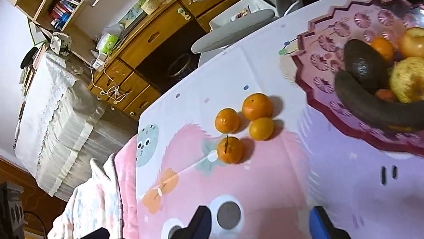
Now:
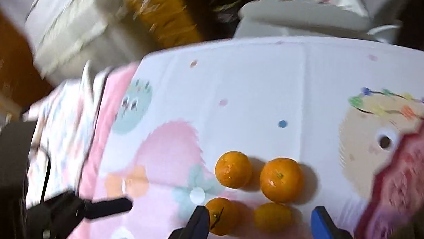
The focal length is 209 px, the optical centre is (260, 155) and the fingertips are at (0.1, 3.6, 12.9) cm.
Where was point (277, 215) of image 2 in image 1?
[264, 122]
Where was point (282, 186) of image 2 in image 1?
[255, 105]
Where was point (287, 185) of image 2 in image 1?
[258, 102]
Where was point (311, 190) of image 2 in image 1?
[279, 106]
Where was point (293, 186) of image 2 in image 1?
[263, 102]
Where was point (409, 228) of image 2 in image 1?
[347, 75]
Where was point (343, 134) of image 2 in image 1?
[283, 69]
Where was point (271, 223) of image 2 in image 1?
[263, 129]
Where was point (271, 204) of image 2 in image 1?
[257, 120]
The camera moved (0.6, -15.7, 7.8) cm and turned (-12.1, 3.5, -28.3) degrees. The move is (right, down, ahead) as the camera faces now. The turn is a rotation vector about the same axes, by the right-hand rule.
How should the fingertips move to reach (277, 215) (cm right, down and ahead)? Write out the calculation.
Match in image 1: (264, 122)
Lens distortion: small
Without the rotation = (264, 122) rotated by (12.1, -3.5, 28.3) degrees = (279, 80)
Shift in y = 80 − 215 = -135 px
Pixels from centre = 80 − 155 = -75 px
Depth = (focal length × move down − pixels from centre × move ahead) ÷ shift = (209 × (-15.7) − (-75) × 7.8) ÷ (-135) = (-3281.3 − (-585)) ÷ (-135) = -2696.3 ÷ (-135) = 20.0 cm
Right of the camera ≈ 1.7 cm
Down from the camera ≈ 5.9 cm
Offset = (right, down, depth) − fingertips = (1.7, 5.9, 20.0) − (0.1, 3.6, 12.9) = (1.6, 2.3, 7.1) cm
Between the fingers? no
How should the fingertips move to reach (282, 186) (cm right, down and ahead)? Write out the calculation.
Match in image 1: (255, 105)
Lens distortion: small
Without the rotation = (255, 105) rotated by (12.1, -3.5, 28.3) degrees = (279, 58)
Shift in y = 58 − 186 = -128 px
Pixels from centre = 58 − 155 = -97 px
Depth = (focal length × move down − pixels from centre × move ahead) ÷ shift = (209 × (-15.7) − (-97) × 7.8) ÷ (-128) = (-3281.3 − (-756.6)) ÷ (-128) = -2524.7 ÷ (-128) = 19.7 cm
Right of the camera = (x − centre x) × depth ÷ focal length = (282 − 260) × 19.7 ÷ 209 = 2.1 cm
Down from the camera = (y − centre y) × depth ÷ focal length = (186 − 155) × 19.7 ÷ 209 = 2.9 cm
Offset = (right, down, depth) − fingertips = (2.1, 2.9, 19.7) − (0.1, 3.6, 12.9) = (2.0, -0.7, 6.8) cm
Between the fingers? no
